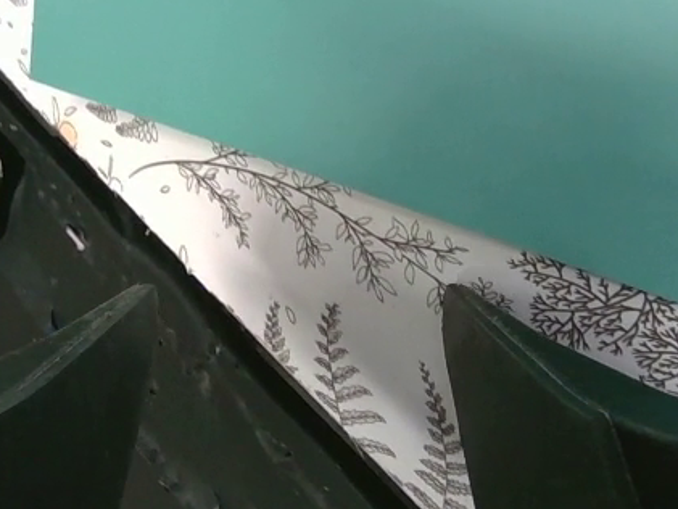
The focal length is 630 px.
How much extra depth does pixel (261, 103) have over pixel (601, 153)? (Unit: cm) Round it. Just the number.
4
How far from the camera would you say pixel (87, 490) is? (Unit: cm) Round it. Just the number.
10
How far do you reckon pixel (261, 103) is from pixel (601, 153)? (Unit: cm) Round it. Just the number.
9
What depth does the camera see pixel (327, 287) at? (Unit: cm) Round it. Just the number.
17
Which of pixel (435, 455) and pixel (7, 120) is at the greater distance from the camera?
pixel (7, 120)
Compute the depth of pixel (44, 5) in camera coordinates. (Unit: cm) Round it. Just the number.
20
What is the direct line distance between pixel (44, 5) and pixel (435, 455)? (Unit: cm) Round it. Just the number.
19
